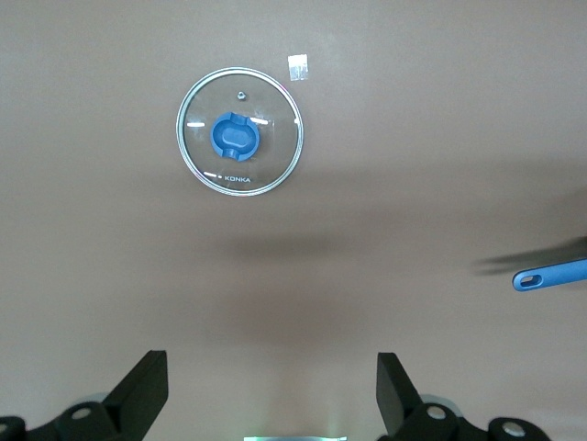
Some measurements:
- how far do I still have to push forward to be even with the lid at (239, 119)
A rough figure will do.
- 30 centimeters.
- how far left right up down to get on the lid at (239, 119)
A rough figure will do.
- 6 centimeters left / 17 centimeters up.
